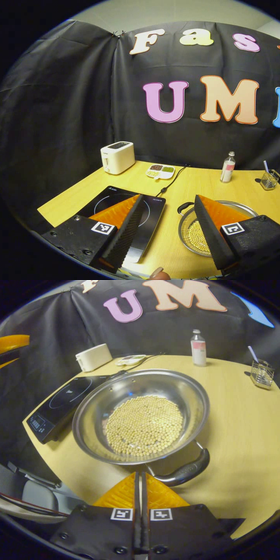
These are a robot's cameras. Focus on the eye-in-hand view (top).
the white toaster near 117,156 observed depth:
68 cm
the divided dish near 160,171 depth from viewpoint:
67 cm
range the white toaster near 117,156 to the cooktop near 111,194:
28 cm
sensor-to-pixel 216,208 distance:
9 cm
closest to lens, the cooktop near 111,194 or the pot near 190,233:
The pot
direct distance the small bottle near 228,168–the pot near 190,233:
43 cm
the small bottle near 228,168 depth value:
49 cm
